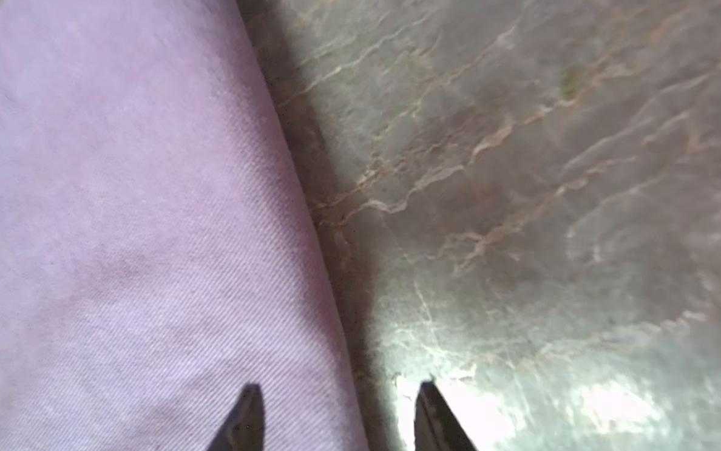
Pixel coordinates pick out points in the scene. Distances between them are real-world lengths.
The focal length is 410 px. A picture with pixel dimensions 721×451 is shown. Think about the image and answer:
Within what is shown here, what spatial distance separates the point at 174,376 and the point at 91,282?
4.2 centimetres

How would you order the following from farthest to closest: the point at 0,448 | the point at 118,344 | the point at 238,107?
the point at 0,448 → the point at 118,344 → the point at 238,107

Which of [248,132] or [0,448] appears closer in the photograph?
[248,132]

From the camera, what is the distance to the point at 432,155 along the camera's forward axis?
4.94 inches

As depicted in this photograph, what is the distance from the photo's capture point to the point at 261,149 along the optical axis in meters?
0.122

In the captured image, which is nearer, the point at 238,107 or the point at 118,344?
the point at 238,107

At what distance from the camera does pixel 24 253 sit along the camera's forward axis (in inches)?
5.83

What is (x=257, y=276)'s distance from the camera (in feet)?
0.435

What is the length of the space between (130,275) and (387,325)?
0.288 feet

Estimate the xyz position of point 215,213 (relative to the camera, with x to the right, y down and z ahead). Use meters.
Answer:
(-0.047, -0.004, 0.129)

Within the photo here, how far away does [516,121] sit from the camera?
0.118 meters

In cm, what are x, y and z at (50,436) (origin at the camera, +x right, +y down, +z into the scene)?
(-11.6, 7.3, 15.2)

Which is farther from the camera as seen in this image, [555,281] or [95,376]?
[95,376]

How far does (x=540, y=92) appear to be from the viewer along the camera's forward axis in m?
0.115

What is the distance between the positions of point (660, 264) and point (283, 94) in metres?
0.118

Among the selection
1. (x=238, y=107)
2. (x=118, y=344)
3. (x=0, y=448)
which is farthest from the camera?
(x=0, y=448)

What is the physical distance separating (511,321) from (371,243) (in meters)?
0.047

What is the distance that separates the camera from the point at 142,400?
0.465ft

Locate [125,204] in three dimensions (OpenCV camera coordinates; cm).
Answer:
(-7.9, -0.7, 13.2)

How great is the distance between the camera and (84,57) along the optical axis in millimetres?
126

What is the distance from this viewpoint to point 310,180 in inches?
5.35

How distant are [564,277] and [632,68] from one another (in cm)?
5.5

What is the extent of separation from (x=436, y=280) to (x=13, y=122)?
0.163 metres
